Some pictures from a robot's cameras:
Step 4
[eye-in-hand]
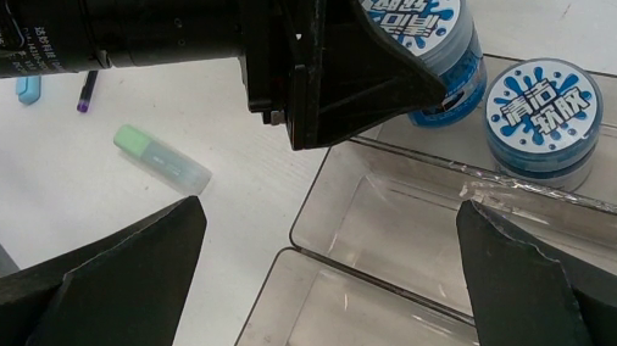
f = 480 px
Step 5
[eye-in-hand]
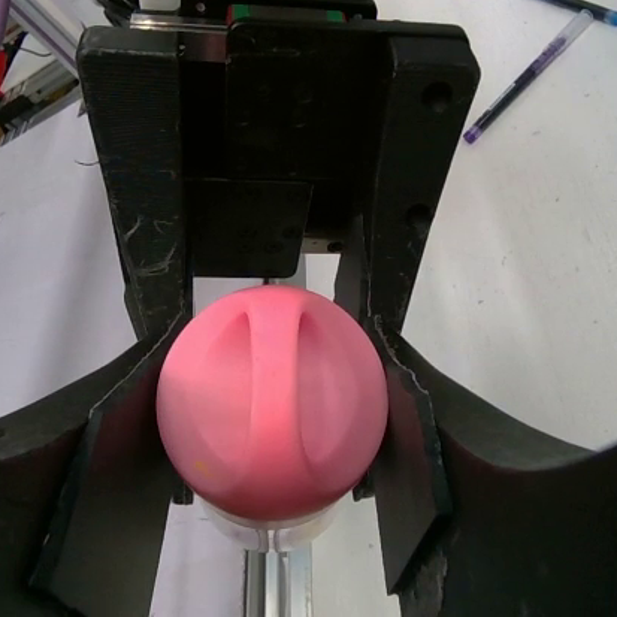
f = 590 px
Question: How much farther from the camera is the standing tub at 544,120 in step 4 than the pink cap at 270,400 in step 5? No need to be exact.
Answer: 164 millimetres

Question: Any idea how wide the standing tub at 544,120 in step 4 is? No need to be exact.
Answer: 60 millimetres

